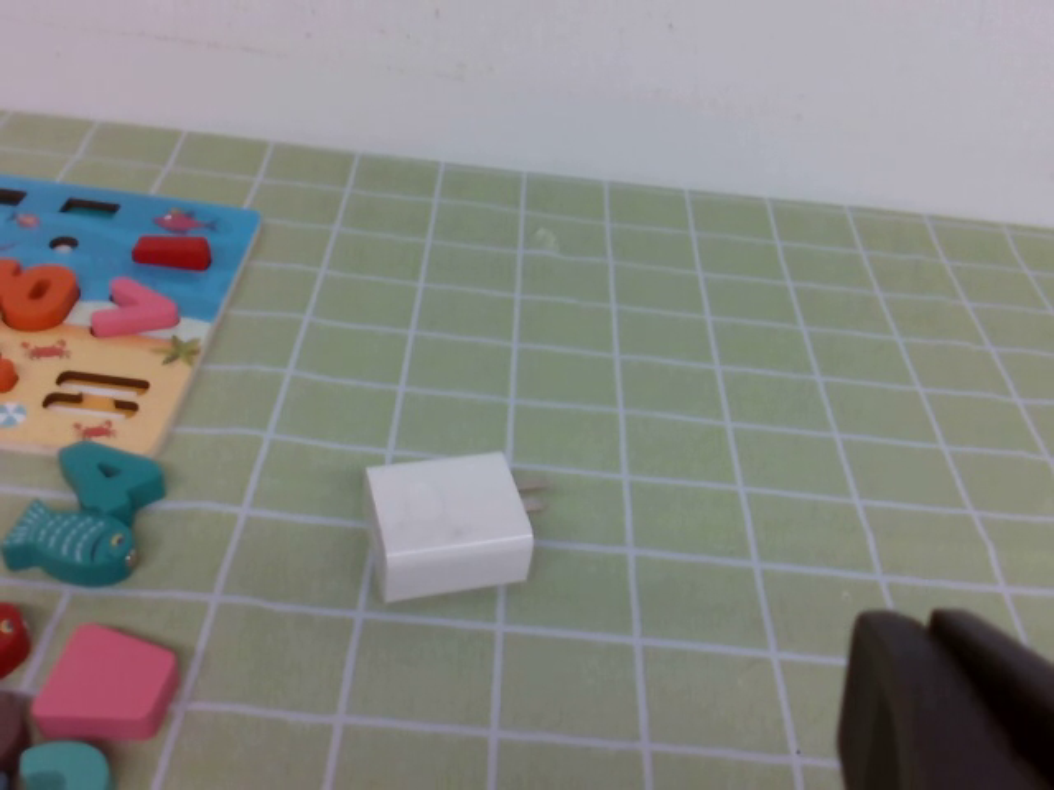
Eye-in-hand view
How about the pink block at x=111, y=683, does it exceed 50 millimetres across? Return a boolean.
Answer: false
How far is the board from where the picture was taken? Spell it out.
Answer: three hundred ninety-eight millimetres
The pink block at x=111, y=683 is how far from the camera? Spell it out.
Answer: two hundred ninety-six millimetres
